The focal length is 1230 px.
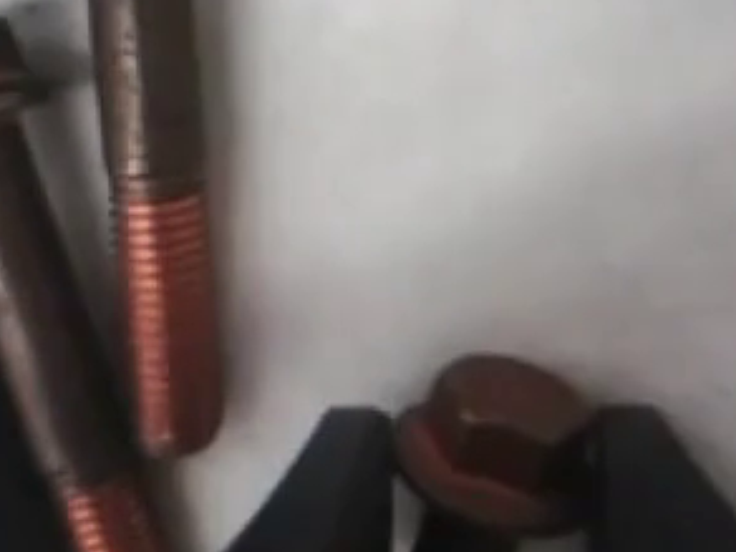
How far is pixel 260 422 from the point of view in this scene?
13.3 centimetres

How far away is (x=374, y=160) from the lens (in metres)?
0.123

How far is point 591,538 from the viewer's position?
0.117 m

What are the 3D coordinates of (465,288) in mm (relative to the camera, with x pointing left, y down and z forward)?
(-10, 1, 123)

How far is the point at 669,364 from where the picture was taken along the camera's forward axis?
11.8cm

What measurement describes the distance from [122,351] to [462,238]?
38mm

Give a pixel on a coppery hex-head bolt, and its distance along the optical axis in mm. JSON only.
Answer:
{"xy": [472, 482], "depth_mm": 115}

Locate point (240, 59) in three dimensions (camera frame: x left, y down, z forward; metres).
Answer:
(0.013, -0.022, 0.125)

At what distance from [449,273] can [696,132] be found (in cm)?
2.8

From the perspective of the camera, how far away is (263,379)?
5.20 inches

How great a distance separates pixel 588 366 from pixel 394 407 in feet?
0.068

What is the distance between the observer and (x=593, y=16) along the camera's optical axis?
113 mm

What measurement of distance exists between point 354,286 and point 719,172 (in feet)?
0.126

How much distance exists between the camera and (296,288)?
0.129m

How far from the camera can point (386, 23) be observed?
120 mm
